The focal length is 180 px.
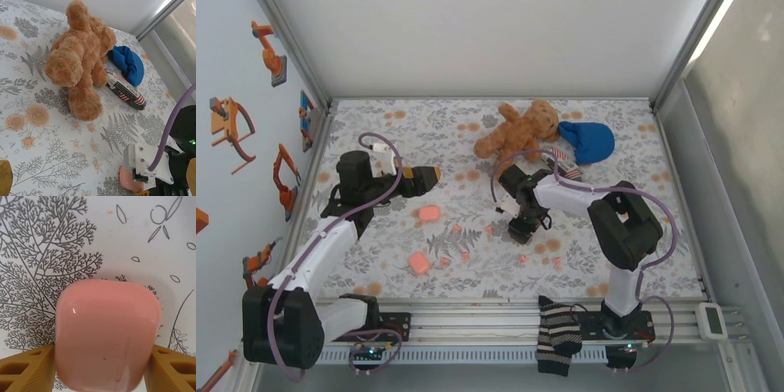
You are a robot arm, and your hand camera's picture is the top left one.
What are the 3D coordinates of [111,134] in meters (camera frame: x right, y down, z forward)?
(0.030, 0.084, 0.414)

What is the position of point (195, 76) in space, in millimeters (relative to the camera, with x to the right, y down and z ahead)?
(434, -94, 813)

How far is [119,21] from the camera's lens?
785mm

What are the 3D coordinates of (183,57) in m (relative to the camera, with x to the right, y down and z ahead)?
(0.391, -0.185, 0.838)

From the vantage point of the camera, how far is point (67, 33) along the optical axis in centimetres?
37.8

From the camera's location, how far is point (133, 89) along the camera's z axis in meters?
0.514

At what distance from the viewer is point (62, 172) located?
29.5 centimetres

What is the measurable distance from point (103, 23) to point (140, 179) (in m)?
0.375

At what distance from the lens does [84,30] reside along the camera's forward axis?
1.305 ft

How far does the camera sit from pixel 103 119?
42.6 cm

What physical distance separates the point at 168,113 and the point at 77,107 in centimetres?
43.4

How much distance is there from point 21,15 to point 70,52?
0.223m

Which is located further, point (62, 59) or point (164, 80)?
point (164, 80)

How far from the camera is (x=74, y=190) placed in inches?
11.50

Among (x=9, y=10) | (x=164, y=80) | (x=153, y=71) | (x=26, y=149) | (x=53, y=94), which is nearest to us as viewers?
(x=26, y=149)

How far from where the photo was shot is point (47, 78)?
0.382 m

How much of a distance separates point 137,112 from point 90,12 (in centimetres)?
40.7

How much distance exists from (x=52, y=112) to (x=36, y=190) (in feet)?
0.452

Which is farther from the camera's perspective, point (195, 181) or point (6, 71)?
point (6, 71)

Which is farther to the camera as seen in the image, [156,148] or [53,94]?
[53,94]

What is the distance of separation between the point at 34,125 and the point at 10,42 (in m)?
0.186

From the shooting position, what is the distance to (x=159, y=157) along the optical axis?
0.866 ft

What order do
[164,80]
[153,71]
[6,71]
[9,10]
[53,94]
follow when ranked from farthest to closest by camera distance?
[164,80], [153,71], [9,10], [53,94], [6,71]
